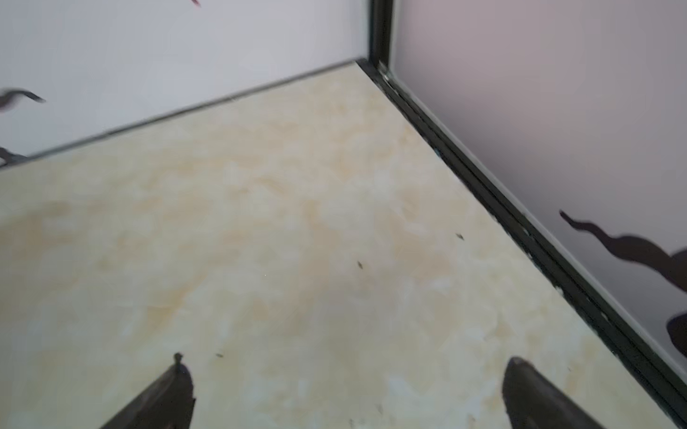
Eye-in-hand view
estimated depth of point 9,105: 40.3 cm
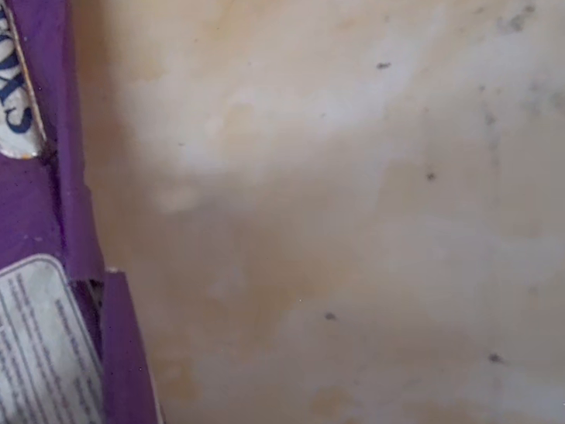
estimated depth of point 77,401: 8.4 cm
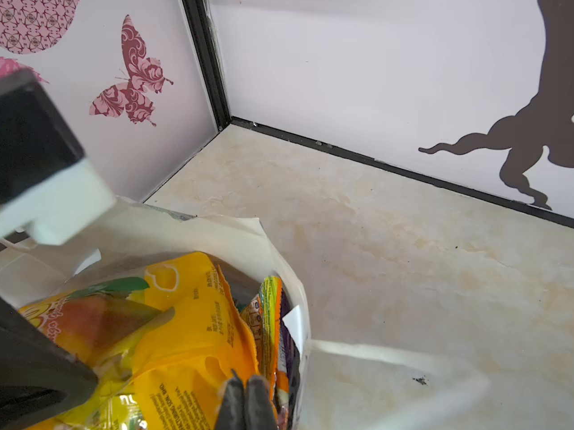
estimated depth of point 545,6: 39.4 cm
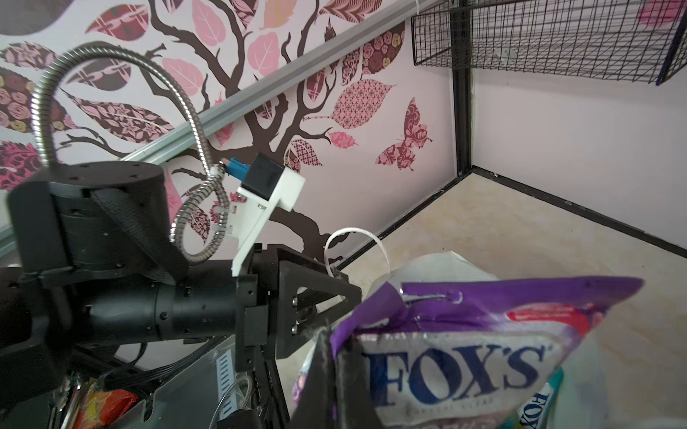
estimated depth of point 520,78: 52.7 cm
